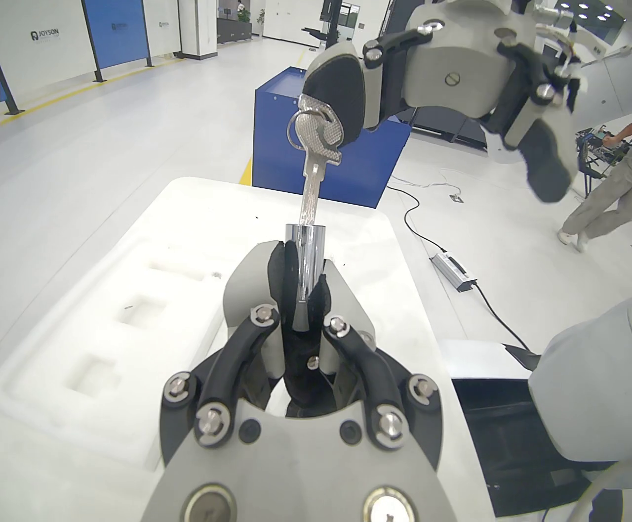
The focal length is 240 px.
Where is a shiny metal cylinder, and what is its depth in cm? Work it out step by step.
Pixel: (308, 238)
Edge pixels: (302, 331), (305, 225)
Span in pixels = √((305 − 302)² + (331 − 225)²) = 106 px
True span ≈ 4.6 cm
Distance from the camera = focal length × true span / span in pixels = 240 × 4.6 / 106 = 10.4 cm
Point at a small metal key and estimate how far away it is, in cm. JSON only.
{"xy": [319, 127], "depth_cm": 11.1}
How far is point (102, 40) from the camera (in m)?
2.809
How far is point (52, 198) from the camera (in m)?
1.343
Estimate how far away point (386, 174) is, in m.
0.677
